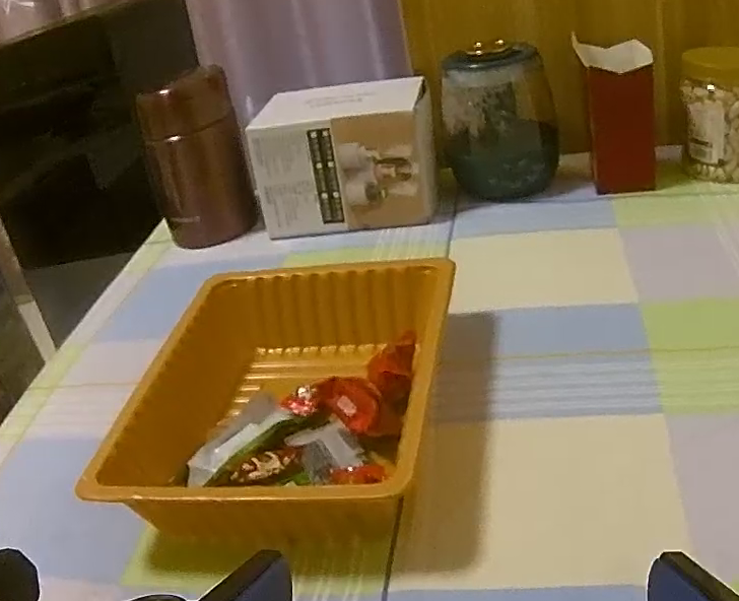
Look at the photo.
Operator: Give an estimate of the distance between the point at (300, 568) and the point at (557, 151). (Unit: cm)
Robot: 56.3 cm
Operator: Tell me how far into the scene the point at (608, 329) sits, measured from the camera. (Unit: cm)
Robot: 58.1 cm
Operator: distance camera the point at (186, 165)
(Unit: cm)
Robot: 84.6 cm
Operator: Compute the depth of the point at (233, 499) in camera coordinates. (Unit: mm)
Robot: 405 mm
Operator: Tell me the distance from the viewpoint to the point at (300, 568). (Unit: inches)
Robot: 17.1 in
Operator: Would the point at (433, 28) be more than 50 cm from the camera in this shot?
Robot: yes
